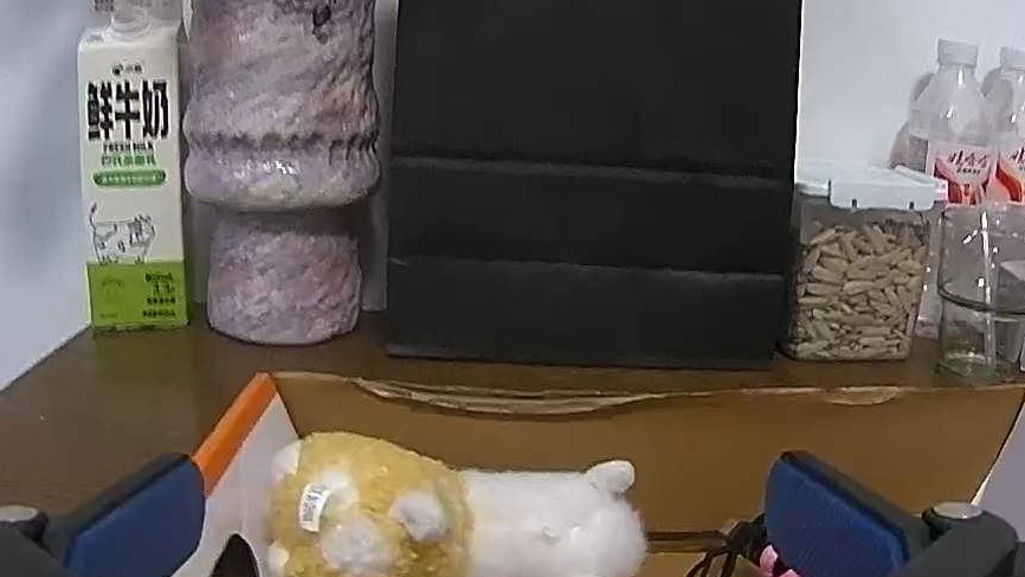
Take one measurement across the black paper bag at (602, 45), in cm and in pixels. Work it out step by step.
Real size ≈ 25.2 cm
Opposite edges: (397, 36), (798, 55)
Apparent size = sqrt((798 - 397)^2 + (55 - 36)^2) = 401 px
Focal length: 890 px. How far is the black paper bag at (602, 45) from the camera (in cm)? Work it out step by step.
Depth = focal length * real size / apparent size = 890 * 25.2 / 401 = 55.9 cm
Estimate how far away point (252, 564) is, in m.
0.264
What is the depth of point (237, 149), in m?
0.544
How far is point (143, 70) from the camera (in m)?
0.566
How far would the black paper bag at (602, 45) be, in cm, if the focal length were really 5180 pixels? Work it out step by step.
Depth = focal length * real size / apparent size = 5180 * 25.2 / 401 = 325.5 cm
